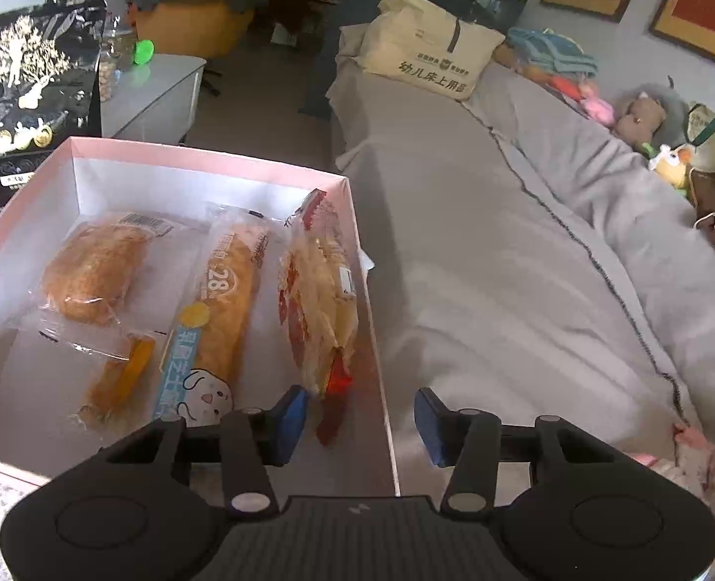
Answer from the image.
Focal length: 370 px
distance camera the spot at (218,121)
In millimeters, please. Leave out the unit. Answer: 1560
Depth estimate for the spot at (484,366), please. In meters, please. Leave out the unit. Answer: 0.377
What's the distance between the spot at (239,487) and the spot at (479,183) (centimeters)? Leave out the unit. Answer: 83.5
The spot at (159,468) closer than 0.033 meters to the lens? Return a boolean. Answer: False
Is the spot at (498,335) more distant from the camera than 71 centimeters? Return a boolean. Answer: False
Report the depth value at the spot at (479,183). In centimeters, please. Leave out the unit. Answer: 78.5
